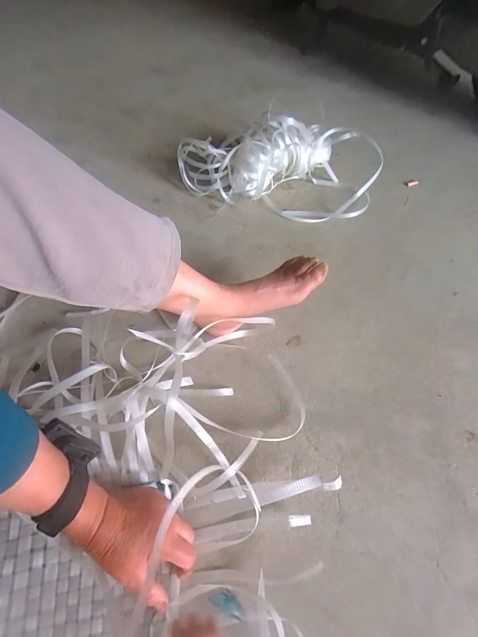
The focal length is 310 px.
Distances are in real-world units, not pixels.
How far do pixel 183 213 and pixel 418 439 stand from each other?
0.61 m

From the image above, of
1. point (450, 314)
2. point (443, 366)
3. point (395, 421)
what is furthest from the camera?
point (450, 314)

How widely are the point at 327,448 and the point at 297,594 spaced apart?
16.5cm

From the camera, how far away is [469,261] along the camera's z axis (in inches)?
26.77

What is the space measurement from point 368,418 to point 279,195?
1.775 ft

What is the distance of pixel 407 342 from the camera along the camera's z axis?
0.53m

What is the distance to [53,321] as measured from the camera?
1.759ft

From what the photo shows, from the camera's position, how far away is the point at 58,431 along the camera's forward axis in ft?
1.09

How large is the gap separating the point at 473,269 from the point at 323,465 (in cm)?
55.7

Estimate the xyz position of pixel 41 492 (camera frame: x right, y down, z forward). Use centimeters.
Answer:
(-17.9, 15.7, 28.0)

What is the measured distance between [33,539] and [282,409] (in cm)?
34.6

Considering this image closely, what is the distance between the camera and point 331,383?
48.9cm

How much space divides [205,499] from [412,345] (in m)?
0.41

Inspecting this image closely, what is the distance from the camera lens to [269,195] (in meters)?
0.72

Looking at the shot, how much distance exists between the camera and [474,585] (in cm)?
36.0

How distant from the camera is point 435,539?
0.38 meters

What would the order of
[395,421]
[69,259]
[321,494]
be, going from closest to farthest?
[69,259], [321,494], [395,421]

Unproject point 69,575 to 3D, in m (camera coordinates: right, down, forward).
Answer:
(-0.194, 0.294, 0.354)

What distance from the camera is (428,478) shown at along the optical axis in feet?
1.38

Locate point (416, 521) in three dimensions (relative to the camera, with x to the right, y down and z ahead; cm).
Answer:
(22.5, 25.8, 39.3)

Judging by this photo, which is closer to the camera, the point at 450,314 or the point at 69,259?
the point at 69,259

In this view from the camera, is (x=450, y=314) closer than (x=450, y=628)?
No

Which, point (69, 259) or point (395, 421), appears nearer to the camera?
point (69, 259)
